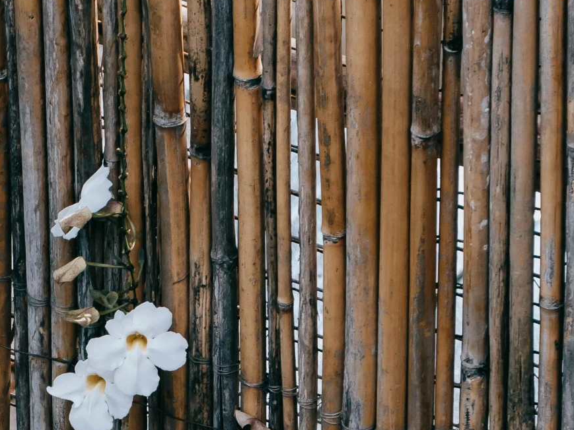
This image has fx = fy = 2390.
1. From this vantage point, how far off is the white flower at x=139, y=348, in metres? Roughly is fine. Return JSON.
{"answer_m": 2.0}
2. From this vantage point, how far off is the black stained bamboo at x=514, y=388, in metres? Roughly is fine. Return JSON.
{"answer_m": 2.0}
3. From this vantage point, how far off is the surface at x=557, y=252, in metres? Roughly is fine. Return JSON.
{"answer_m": 1.9}
4. From this vantage point, how far off is the surface at x=168, y=24, in metres? Roughly is fine. Return JSON.
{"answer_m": 2.0}
5. From this vantage point, how far off is the surface at x=26, y=173, in metres? Roughly is fine. Return JSON.
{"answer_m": 2.1}
6. From this vantage point, how far off is the surface at x=457, y=234, in metres? Roughly is fine. Return JSON.
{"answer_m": 2.0}
